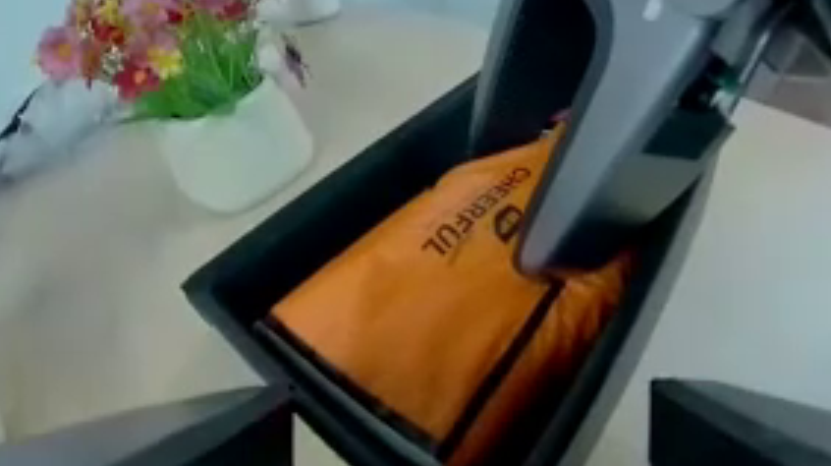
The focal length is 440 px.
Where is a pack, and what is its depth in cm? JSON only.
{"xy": [416, 302], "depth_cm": 13.6}
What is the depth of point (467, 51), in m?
0.516
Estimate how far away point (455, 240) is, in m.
0.150
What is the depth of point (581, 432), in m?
0.103
